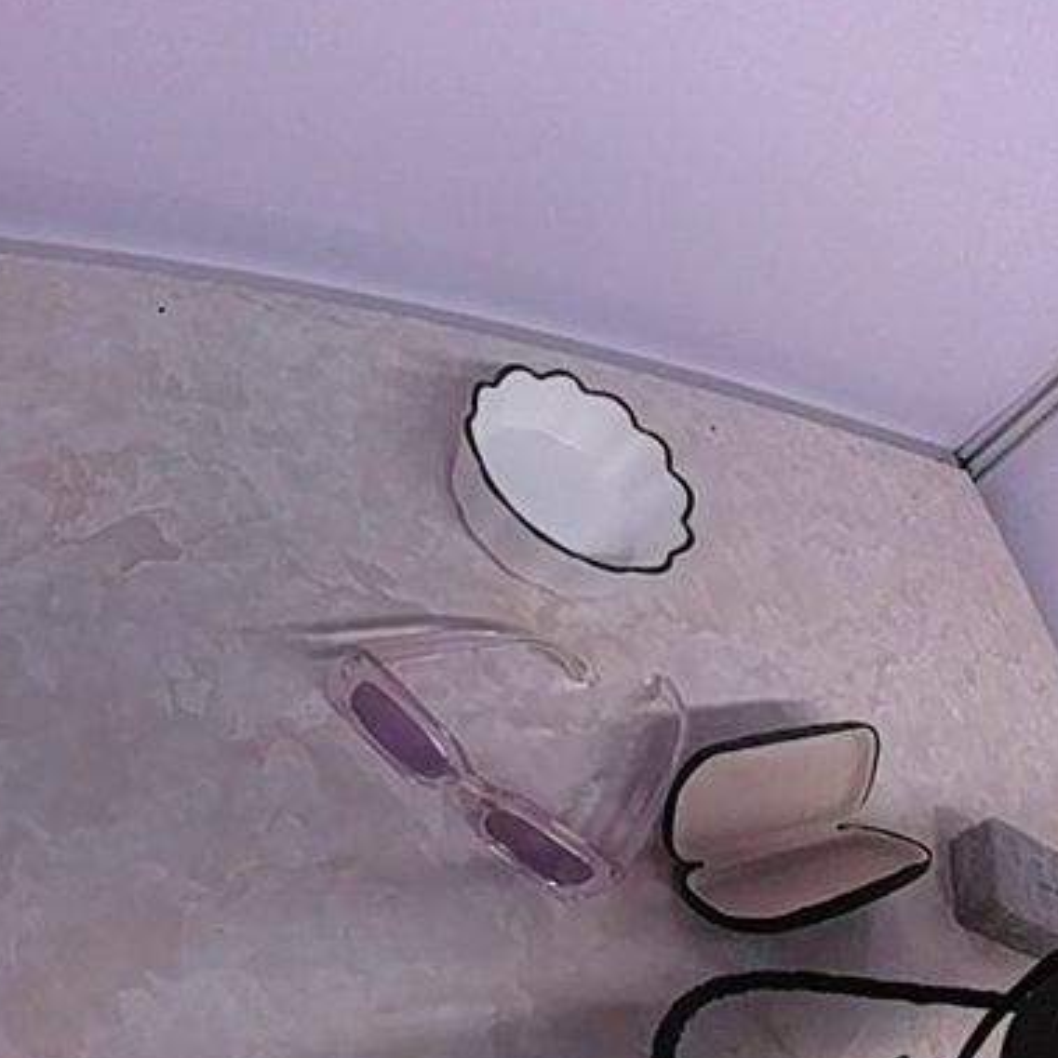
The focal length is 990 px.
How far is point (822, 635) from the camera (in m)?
0.61
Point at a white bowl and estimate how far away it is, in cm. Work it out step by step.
Pixel: (573, 498)
Edge pixels: (473, 400), (658, 574)
Apparent span = sqrt((658 - 473)^2 + (574 - 400)^2) = 254 px
Real span: about 13.7 cm
Depth = focal length * real span / apparent span = 990 * 13.7 / 254 = 53.4 cm
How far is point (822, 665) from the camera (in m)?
0.59
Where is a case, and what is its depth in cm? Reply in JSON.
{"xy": [771, 850], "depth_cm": 48.6}
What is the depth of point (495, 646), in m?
0.48
